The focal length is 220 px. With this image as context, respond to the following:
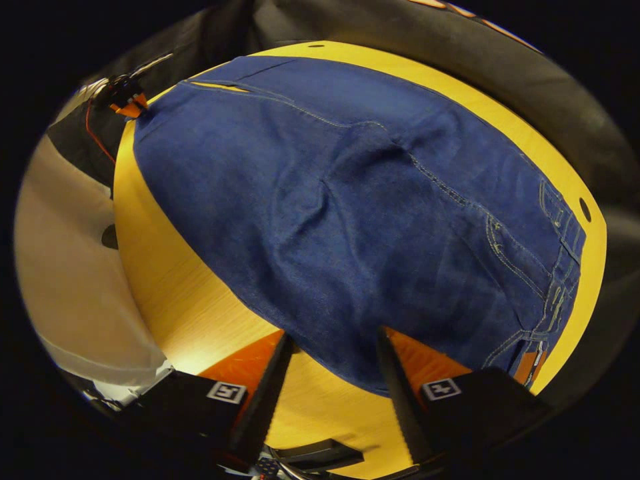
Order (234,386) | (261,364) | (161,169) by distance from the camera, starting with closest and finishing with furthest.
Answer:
1. (234,386)
2. (261,364)
3. (161,169)

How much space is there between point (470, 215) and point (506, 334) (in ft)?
0.469

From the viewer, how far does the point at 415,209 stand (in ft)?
0.565

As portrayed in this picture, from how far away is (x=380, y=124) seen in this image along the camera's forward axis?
0.198 m

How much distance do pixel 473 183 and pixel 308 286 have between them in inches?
7.93

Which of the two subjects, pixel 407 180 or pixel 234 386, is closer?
pixel 234 386

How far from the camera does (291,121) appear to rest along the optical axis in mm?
207

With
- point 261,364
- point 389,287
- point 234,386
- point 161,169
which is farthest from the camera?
point 161,169

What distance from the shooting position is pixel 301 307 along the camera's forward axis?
160 millimetres

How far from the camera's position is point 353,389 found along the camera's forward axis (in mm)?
148

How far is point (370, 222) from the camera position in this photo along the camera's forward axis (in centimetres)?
17.2

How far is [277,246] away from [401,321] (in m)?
0.121

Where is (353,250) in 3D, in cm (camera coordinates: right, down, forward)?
(2.6, 0.9, 16.8)

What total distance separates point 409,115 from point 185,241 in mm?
298

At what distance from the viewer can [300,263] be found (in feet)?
0.553

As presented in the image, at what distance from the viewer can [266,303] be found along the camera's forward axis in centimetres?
16.3

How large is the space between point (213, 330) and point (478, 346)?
0.817ft

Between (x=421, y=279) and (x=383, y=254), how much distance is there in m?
0.040

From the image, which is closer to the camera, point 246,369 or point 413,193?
point 246,369

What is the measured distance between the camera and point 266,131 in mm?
206

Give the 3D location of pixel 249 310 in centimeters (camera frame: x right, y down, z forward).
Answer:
(-6.3, 6.9, 17.2)

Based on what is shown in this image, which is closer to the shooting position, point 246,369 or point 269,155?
point 246,369

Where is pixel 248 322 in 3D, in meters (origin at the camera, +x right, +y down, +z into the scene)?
(-0.065, 0.082, 0.170)
